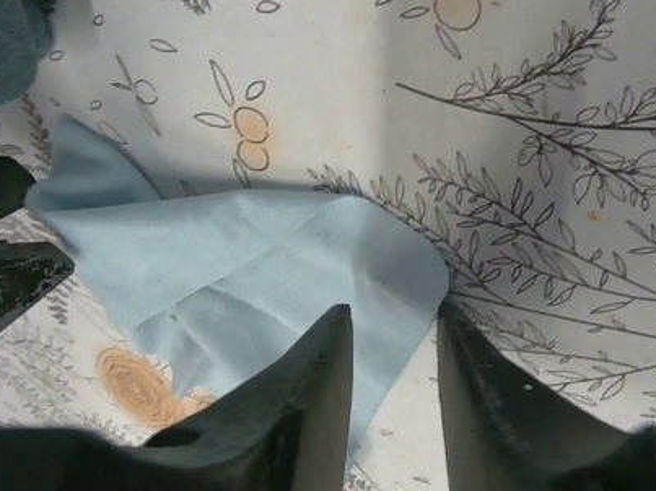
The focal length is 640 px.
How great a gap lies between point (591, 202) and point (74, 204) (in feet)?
0.431

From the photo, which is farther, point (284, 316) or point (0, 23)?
point (284, 316)

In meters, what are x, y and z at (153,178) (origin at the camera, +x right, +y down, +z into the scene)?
(-0.047, -0.018, 0.178)

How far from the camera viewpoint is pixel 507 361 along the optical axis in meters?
0.102

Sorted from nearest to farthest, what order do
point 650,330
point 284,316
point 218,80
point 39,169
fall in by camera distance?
point 650,330 < point 218,80 < point 284,316 < point 39,169

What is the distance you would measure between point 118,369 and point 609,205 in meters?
0.190

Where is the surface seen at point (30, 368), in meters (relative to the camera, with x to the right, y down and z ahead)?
(-0.124, 0.052, 0.282)

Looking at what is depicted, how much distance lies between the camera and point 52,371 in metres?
0.273

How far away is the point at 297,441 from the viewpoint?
75 mm

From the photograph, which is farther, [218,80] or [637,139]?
[218,80]

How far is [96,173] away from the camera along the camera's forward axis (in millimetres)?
179

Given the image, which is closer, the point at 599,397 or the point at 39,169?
the point at 599,397

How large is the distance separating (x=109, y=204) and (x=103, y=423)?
0.436ft

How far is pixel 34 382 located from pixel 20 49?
186 millimetres

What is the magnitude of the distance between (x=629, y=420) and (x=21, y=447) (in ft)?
0.446

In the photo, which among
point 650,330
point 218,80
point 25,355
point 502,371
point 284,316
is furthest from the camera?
point 25,355

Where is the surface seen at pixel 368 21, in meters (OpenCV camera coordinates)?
(0.008, -0.043, 0.122)

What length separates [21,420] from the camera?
31.7 cm

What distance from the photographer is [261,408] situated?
86mm

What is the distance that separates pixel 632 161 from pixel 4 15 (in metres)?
0.129

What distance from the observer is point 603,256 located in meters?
0.121

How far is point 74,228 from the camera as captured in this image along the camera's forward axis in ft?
0.568

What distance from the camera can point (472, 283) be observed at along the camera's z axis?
0.464 feet
